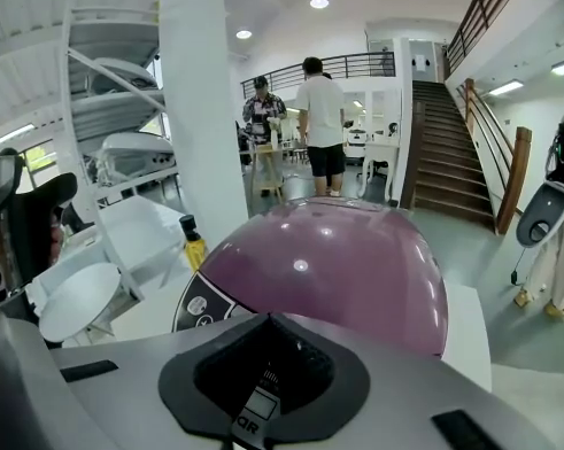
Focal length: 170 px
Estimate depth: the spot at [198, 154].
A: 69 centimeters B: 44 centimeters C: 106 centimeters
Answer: A
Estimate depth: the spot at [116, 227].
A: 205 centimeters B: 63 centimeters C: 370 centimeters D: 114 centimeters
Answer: D
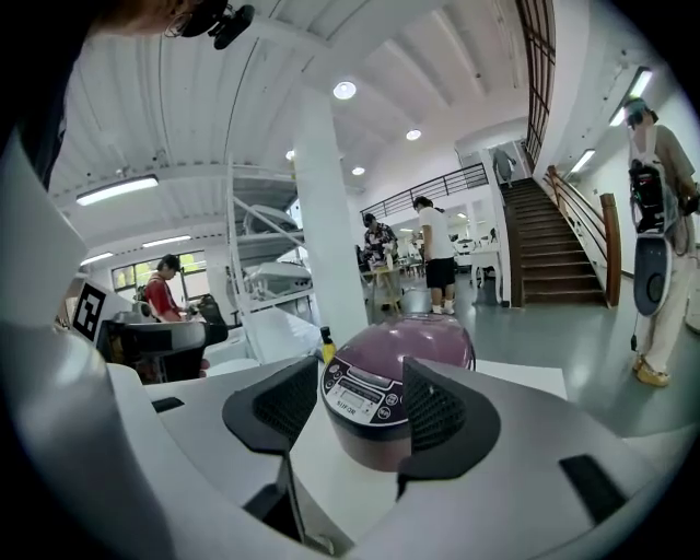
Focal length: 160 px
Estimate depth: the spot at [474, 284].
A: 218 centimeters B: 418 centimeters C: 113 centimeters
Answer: A
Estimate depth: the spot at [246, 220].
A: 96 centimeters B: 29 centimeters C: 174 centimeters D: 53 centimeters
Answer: A
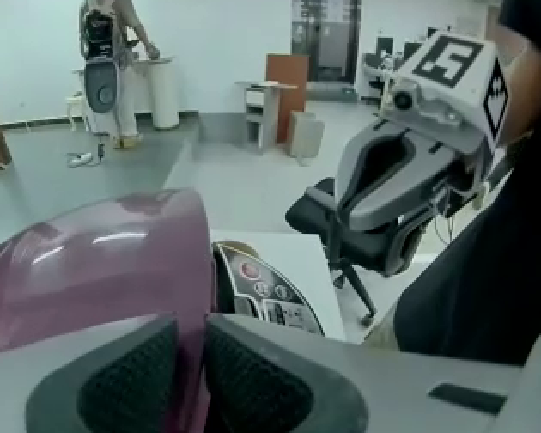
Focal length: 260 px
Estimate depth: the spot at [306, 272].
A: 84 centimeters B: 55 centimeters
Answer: B
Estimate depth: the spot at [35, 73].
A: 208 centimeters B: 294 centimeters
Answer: A
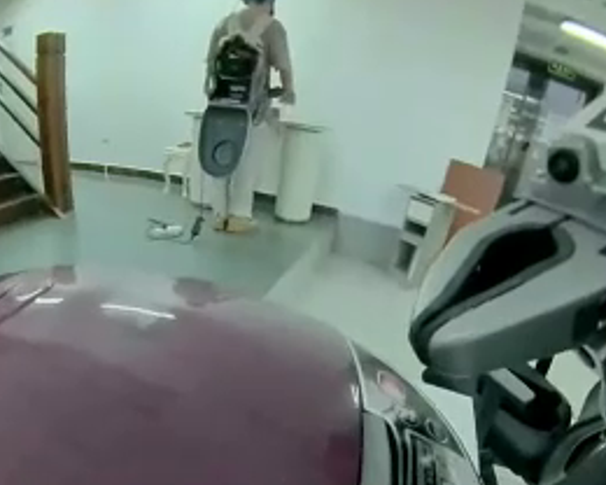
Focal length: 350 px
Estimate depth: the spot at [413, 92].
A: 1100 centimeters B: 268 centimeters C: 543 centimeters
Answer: B
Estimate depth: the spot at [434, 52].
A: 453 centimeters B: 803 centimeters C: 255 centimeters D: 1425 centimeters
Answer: C
